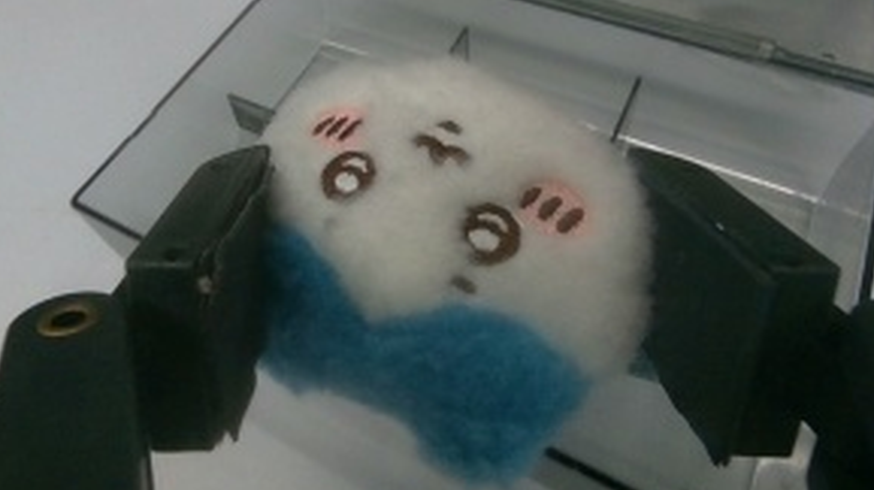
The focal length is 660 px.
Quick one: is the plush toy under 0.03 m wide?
no
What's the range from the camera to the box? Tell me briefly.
Around 0.189 m.
